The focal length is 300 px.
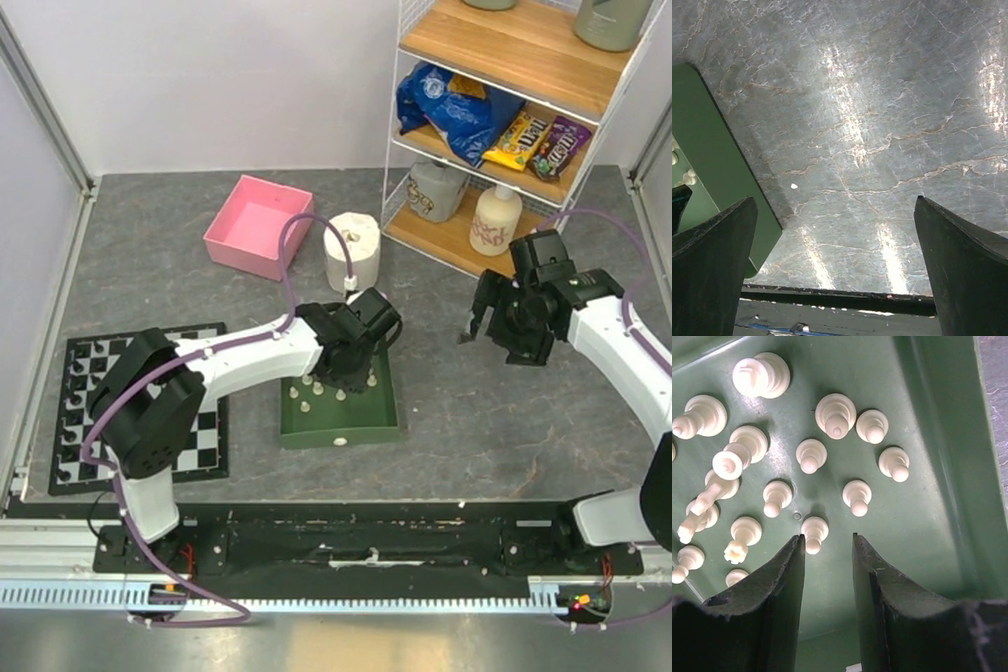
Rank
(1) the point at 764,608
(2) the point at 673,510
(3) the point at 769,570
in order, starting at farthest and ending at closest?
(2) the point at 673,510 > (3) the point at 769,570 > (1) the point at 764,608

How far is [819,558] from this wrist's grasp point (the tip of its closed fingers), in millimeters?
44

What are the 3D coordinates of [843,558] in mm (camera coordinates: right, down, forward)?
(2, 35, 190)

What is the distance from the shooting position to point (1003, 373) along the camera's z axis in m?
0.15

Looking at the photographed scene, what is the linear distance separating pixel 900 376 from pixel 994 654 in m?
0.14

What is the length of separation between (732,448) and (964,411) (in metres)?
0.09

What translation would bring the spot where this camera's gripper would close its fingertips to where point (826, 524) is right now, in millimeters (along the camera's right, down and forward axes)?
(-2, -7, 28)

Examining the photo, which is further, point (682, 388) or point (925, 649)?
point (682, 388)

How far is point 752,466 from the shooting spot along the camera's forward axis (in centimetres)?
16.2

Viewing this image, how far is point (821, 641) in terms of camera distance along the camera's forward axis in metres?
0.21

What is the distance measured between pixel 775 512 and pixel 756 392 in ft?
0.20

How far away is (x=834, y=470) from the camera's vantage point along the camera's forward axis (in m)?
0.16

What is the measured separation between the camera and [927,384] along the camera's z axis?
146mm

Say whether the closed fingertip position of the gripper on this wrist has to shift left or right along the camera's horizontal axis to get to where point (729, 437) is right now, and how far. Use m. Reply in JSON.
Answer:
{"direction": "left", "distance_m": 0.052}

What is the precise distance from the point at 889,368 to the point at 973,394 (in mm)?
54

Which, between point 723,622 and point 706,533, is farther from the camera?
point 706,533

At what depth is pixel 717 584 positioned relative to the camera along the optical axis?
198 millimetres

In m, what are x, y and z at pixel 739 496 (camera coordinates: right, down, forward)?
(-0.057, -0.004, 0.170)

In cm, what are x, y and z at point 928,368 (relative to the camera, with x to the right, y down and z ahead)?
(4.1, -6.3, 14.1)

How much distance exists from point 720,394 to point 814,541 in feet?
0.30

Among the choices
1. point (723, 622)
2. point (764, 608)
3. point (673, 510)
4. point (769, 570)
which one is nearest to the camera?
point (723, 622)

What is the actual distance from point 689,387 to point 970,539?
0.17 metres

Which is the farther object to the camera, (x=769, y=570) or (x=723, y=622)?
(x=769, y=570)

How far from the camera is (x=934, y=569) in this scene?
19.5 centimetres

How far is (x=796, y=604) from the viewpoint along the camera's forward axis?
0.338 ft

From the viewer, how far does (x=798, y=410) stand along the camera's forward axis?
15.0cm

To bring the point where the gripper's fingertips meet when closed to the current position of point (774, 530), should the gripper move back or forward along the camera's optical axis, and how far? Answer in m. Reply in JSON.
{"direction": "forward", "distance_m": 0.031}
